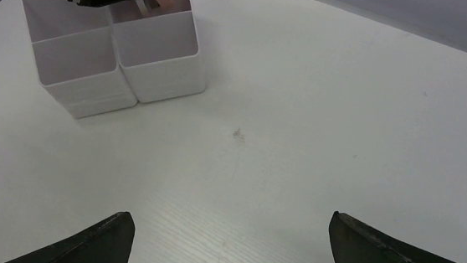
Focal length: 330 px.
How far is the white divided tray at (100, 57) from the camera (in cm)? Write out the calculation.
True size: about 18.5 cm
Edges: (33, 48), (192, 17)
Size in the image = sqrt((192 - 33)^2 + (48 - 17)^2) = 162 px
Depth = focal length * true size / size in the image = 330 * 18.5 / 162 = 37.7 cm
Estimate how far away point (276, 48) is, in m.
0.460
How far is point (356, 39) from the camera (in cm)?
45.6
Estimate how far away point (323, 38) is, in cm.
46.2
